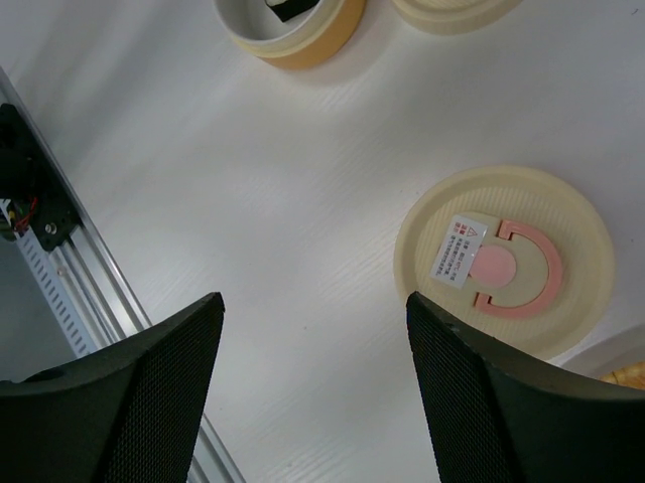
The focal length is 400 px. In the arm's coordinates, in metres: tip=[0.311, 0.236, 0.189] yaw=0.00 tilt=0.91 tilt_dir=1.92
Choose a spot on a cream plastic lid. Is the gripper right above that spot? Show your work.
Cream plastic lid: pixel (522, 195)
Going straight down, the gripper lands at: (403, 263)
Error right in the picture ≈ 0.078 m
Error up in the picture ≈ 0.046 m
Picture right, in the arm's axes = (cos(yaw), sin(yaw)) = (cos(0.00), sin(0.00)) = (1.000, 0.000)
Picture up, in the arm's axes = (-sin(yaw), cos(yaw)) = (0.000, 1.000)
Move = error right * picture right + error up * picture up = 0.078 * (1.000, 0.000) + 0.046 * (0.000, 1.000) = (0.078, 0.046) m
New position = tip + move = (0.311, 0.236) + (0.078, 0.046) = (0.389, 0.282) m
Length of the move = sqrt(0.078^2 + 0.046^2) = 0.091 m
Lined up (within 0.02 m)? 0.091 >= 0.02, so no
